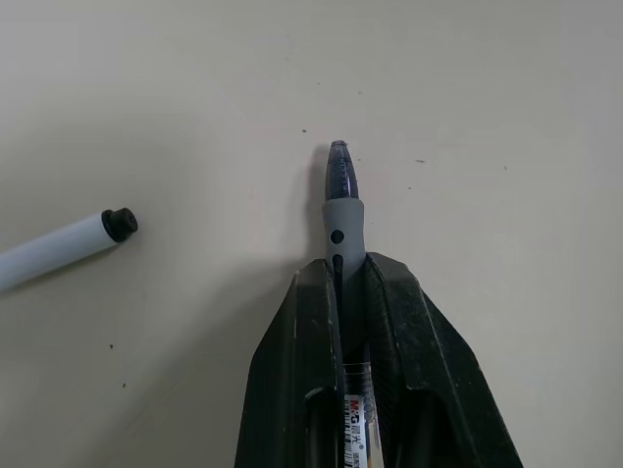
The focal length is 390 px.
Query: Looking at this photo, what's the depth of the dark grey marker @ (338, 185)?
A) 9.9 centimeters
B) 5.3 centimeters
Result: A
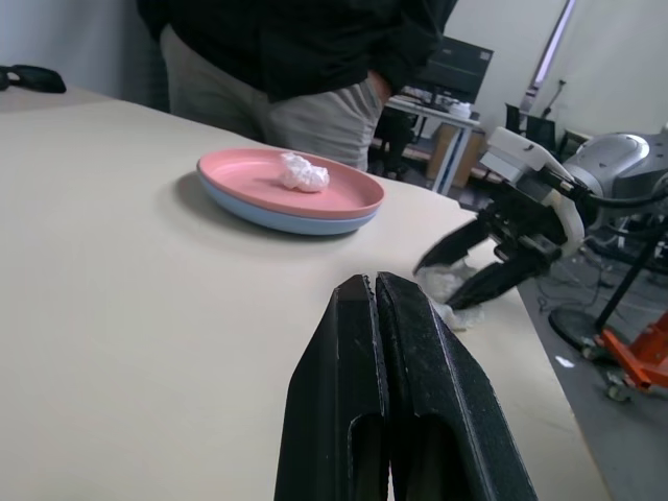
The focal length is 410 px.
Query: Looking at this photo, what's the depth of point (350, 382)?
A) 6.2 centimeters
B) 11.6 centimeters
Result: A
